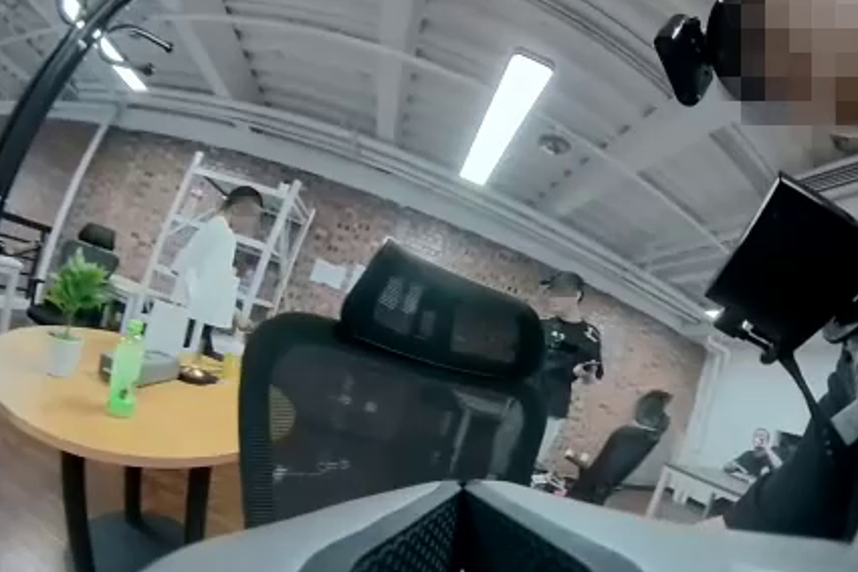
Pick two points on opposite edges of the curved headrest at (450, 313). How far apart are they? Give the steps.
True size ≈ 14.5 cm
Edge pixels: (428, 363), (467, 279)
Apparent size = √((467 − 428)² + (363 − 279)²) = 93 px
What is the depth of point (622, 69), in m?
1.32
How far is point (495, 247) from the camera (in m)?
3.06
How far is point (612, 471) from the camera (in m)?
1.20
